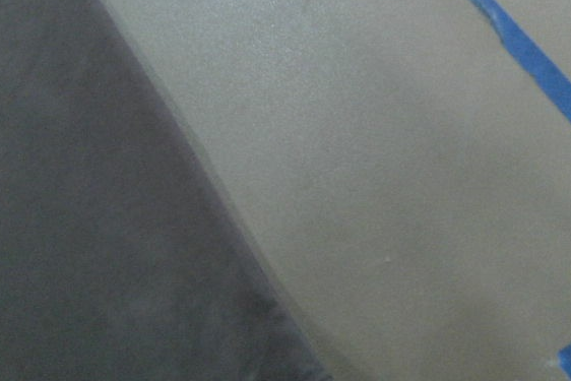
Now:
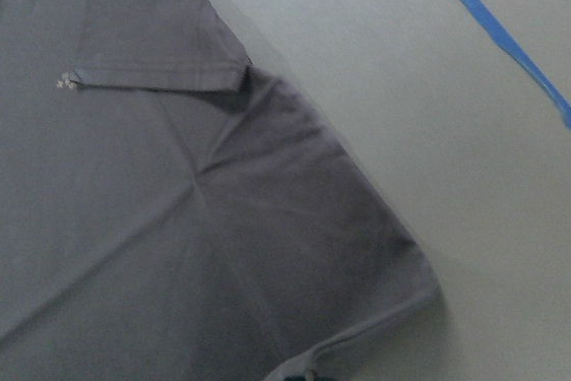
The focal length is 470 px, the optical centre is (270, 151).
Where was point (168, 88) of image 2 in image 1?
out of view
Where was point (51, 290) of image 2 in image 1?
out of view
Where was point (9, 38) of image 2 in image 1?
out of view
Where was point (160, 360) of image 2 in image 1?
out of view
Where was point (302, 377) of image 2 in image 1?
out of view
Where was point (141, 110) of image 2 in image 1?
out of view
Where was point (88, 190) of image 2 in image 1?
out of view
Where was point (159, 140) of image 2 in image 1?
out of view
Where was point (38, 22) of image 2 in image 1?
out of view
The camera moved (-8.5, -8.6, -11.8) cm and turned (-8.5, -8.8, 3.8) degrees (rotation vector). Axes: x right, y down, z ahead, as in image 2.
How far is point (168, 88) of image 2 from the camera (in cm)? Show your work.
Same point in image 1: out of view, so can't triangulate
Depth by eye ≈ 38.4 cm
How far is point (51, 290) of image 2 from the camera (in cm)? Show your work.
Same point in image 1: out of view, so can't triangulate
Depth by eye ≈ 39.2 cm
